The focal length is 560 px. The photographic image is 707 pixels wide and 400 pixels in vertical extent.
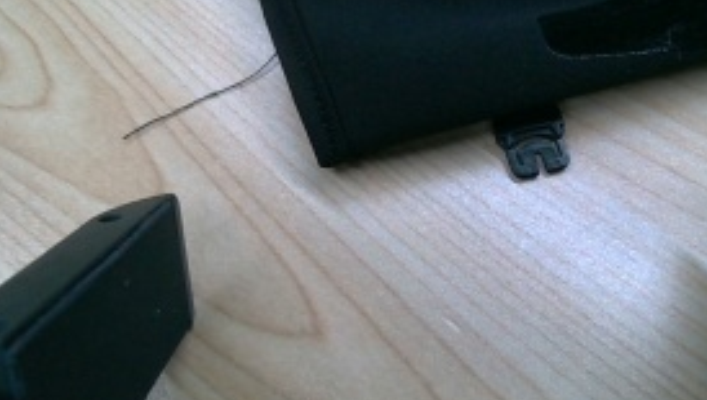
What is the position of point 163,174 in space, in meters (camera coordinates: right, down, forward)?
(-0.036, -0.005, 0.112)

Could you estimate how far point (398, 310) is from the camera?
9.7 cm

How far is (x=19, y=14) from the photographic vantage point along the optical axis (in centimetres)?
13.2

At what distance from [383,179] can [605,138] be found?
0.045 meters

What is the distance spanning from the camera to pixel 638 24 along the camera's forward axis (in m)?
0.101

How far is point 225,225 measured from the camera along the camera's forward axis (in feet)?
0.349

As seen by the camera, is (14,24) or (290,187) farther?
(14,24)

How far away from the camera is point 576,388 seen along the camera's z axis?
3.52 inches

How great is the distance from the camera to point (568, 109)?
0.110 metres

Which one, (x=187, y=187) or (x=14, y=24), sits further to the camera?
(x=14, y=24)

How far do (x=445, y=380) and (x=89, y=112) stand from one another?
8.8cm

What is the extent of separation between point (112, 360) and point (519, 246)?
6.7cm

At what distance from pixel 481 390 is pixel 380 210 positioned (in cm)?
3.6

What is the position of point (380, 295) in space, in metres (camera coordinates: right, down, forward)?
(0.005, 0.016, 0.099)

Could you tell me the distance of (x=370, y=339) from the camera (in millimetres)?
96

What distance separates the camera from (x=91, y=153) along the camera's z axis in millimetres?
115

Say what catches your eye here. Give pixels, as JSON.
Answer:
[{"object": "loose thread", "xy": [202, 99]}]
